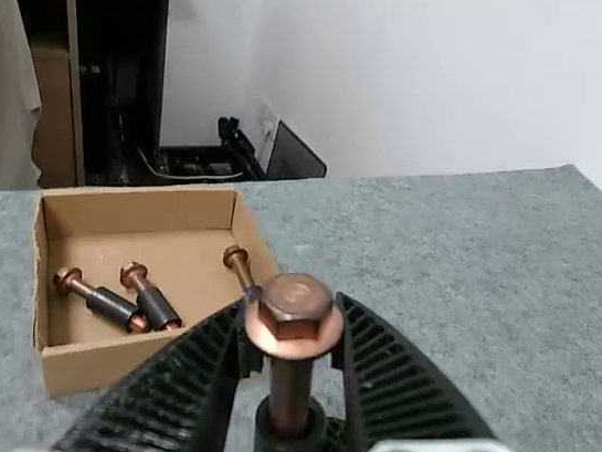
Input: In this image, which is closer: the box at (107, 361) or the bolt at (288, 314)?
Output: The bolt is closer to the camera.
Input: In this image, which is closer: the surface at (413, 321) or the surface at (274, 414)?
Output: The surface at (274, 414) is closer to the camera.
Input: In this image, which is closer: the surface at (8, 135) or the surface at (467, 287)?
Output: The surface at (467, 287) is closer to the camera.
